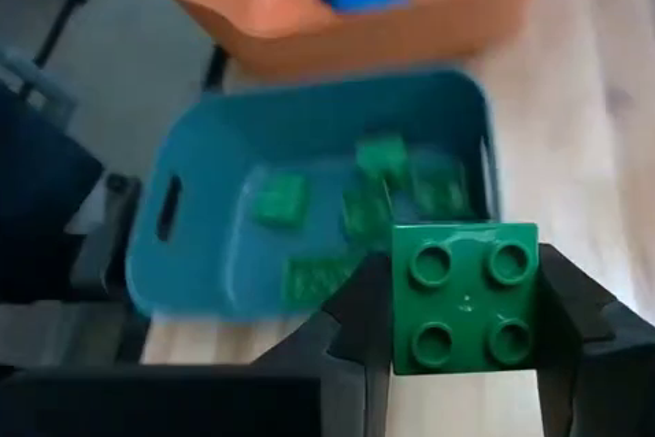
Query: Which of the green block located at x=463, y=265 and the teal bin is at the front, depth-wise?
Result: The green block
Query: I'm about to grab the green block located at x=463, y=265. How wide is it?
Result: 2.7 cm
